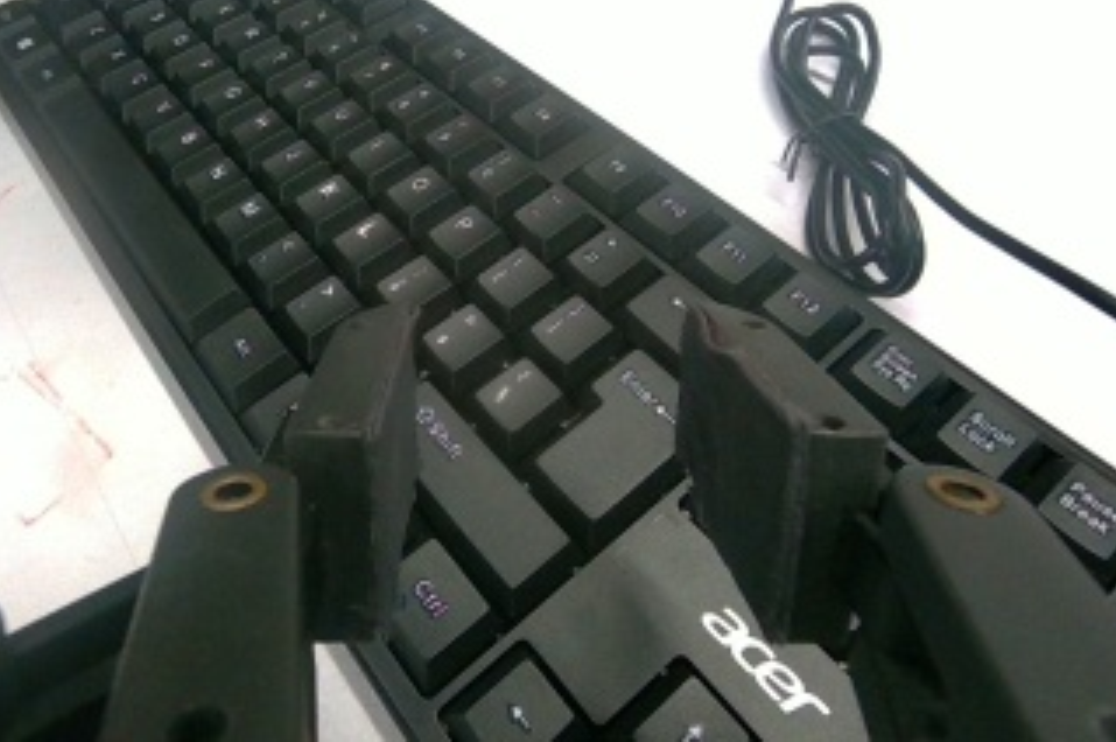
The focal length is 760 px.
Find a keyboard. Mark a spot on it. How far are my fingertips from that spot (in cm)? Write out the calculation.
Where the fingertips would meet: at (541, 365), depth ≈ 11.2 cm
Keyboard: at (316, 162), depth ≈ 20.3 cm
Forward = object depth − fingertip depth = 20.3 − 11.2 = 9.1 cm
Right of the fingertips ≈ -5.3 cm
Down from the fingertips ≈ -4.9 cm
Distance = √(forward² + right² + down²) = √(9.1² + (-5.3)² + (-4.9)²) = 11.6 cm
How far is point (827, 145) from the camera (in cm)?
20.8
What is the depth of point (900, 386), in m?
0.148
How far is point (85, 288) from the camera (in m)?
0.211
